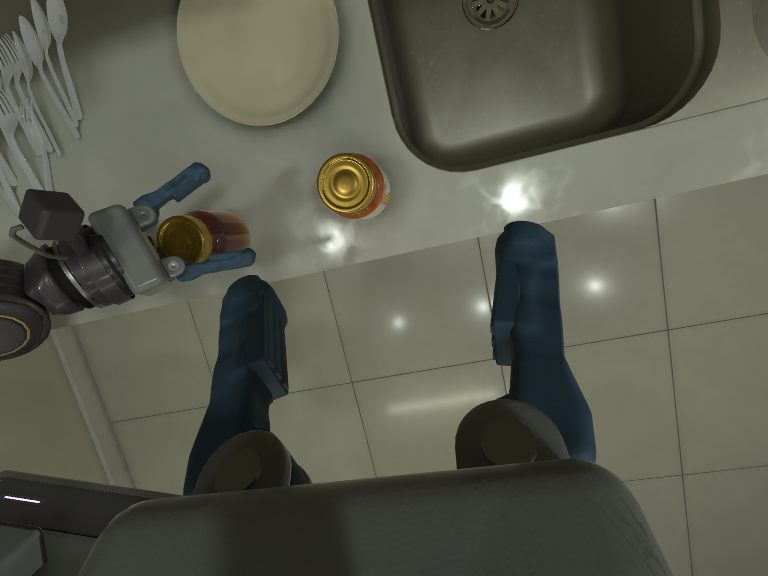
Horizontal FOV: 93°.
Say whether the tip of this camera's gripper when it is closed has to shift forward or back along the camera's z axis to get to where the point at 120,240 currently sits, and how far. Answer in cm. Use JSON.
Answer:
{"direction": "forward", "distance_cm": 17.0}

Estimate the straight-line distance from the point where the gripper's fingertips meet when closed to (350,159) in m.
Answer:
0.271

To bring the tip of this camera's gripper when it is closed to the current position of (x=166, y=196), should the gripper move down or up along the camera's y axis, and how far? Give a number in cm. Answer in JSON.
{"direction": "up", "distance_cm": 7.7}

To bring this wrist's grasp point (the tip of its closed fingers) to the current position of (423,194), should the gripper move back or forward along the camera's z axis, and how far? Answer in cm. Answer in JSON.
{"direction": "forward", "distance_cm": 33.9}

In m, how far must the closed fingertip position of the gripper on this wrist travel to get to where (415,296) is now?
1.290

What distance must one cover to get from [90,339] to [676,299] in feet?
7.788

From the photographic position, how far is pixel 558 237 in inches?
51.46

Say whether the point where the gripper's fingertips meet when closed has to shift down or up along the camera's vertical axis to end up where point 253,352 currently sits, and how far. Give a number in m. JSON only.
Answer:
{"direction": "down", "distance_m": 0.021}

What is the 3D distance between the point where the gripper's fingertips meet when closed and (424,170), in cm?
36.6

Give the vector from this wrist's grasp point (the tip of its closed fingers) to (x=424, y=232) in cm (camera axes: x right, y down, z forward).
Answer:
(5.3, -6.7, 34.8)

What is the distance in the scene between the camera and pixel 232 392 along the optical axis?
89mm

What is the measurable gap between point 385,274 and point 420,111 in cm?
82.8

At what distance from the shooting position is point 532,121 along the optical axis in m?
0.603

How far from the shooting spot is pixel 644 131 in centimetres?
42.1

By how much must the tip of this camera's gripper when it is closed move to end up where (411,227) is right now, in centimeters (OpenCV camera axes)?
(3.6, -7.4, 34.9)

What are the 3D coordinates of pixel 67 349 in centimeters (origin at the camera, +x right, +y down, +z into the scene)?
(-135.5, 26.3, 155.6)

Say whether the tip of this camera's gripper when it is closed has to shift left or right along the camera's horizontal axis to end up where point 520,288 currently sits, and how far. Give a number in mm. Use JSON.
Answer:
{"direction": "right", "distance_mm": 34}

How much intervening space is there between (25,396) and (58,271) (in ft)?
5.364

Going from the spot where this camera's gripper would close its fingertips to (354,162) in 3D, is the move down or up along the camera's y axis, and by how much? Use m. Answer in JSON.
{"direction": "up", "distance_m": 0.121}

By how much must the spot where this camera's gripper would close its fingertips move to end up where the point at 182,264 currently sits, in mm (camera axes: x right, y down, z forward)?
(-178, -16, 199)
